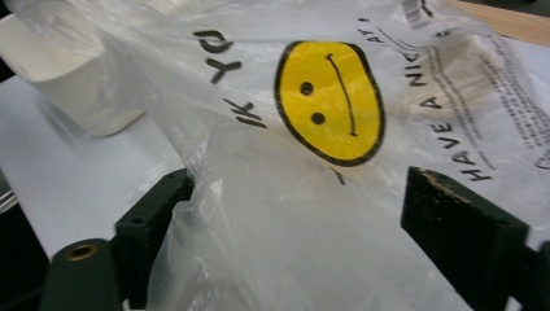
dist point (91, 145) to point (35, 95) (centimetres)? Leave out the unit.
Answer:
17.3
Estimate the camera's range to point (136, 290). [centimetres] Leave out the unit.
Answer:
6.6
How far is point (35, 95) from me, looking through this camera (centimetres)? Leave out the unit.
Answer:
40.9
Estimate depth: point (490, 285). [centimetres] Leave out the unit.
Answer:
6.4
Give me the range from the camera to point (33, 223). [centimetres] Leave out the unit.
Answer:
27.7
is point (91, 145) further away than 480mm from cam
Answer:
no
